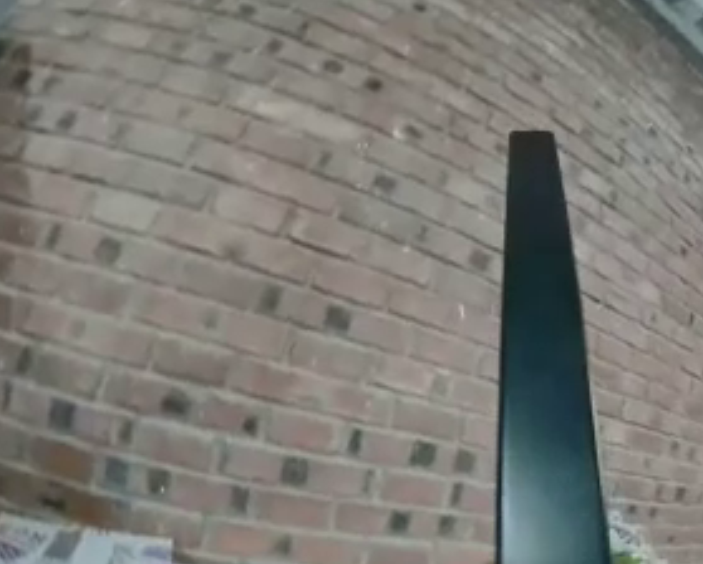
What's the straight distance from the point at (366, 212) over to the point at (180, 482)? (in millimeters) 496
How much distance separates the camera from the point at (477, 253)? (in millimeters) 676
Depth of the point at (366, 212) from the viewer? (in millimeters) 667
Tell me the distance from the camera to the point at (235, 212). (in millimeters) 643
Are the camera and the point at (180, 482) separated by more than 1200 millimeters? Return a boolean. False
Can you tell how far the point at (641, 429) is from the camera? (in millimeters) 626
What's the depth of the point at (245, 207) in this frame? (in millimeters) 647
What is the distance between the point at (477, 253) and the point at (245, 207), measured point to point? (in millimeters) 387
